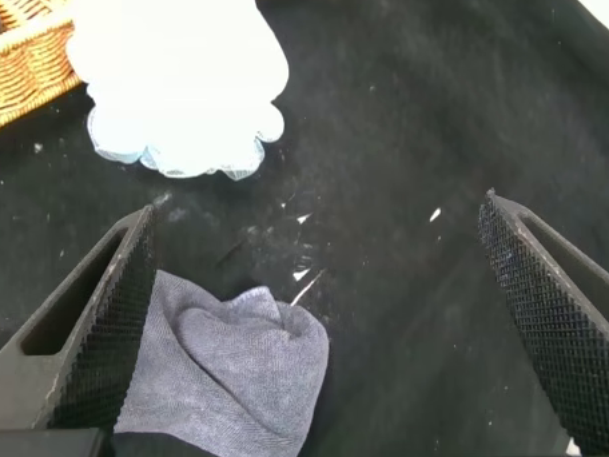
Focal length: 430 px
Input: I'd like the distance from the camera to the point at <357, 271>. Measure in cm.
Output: The point at <357, 271> appears at a camera distance of 33.9cm.
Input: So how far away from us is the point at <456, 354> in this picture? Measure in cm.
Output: Looking through the camera, the point at <456, 354> is about 34.4cm away.
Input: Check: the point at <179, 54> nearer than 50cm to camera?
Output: Yes
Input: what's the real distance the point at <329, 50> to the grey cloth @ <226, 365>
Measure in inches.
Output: The segment joining the point at <329, 50> and the grey cloth @ <226, 365> has a length of 12.7in.
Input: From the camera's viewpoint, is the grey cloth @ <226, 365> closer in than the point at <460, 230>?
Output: Yes
